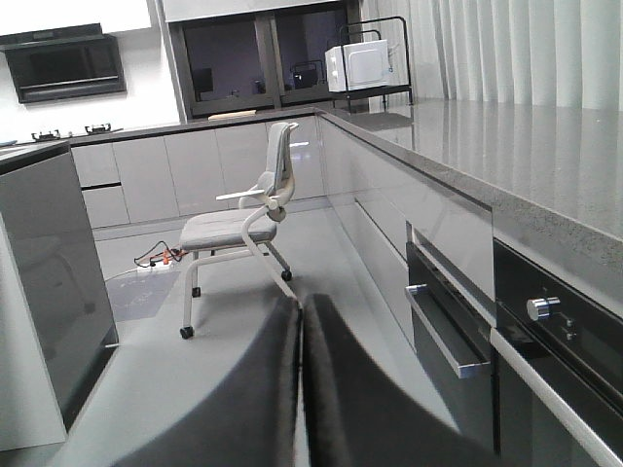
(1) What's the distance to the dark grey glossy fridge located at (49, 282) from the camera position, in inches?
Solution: 66.4in, roughly.
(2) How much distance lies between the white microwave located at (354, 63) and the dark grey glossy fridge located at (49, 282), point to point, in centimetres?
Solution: Estimated: 187.4cm.
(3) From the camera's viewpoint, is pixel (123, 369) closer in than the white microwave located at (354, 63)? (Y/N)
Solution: Y
